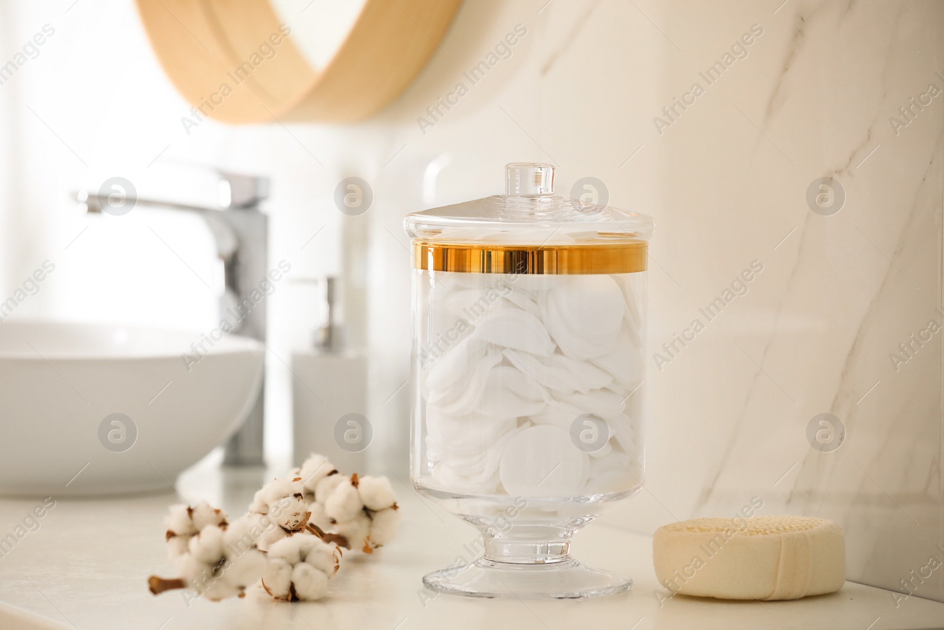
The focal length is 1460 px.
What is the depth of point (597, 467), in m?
0.734
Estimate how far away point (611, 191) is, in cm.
94.7
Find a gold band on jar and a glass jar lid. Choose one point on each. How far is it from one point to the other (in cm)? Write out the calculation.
Gold band on jar: at (533, 258), depth ≈ 72.9 cm
Glass jar lid: at (528, 232), depth ≈ 74.0 cm
Gap in the image plane ≈ 1.3 cm
Depth gap = 74.0 - 72.9 = 1.1 cm
Straight-line distance = sqrt(gap in the image plane^2 + depth gap^2) = sqrt(1.3^2 + 1.1^2) = 1.7 cm
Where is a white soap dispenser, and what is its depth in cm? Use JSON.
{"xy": [331, 393], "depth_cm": 118.4}
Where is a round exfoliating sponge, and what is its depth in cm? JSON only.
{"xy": [750, 557], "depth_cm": 74.2}
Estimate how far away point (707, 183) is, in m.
0.883
